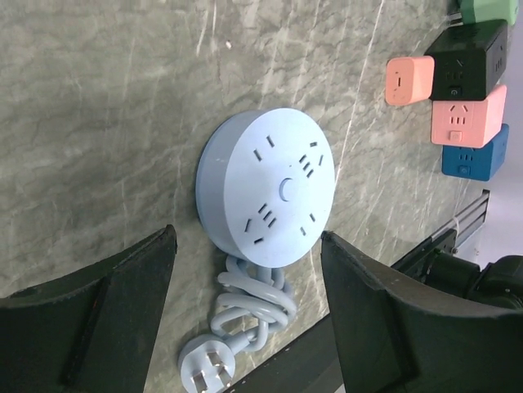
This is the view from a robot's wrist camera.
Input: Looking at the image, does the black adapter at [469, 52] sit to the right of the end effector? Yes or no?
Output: Yes
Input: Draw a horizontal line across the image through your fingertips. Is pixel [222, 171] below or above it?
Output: Above
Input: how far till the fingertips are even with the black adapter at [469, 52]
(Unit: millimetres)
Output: 232 mm
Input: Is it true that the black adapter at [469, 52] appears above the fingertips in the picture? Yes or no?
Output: Yes
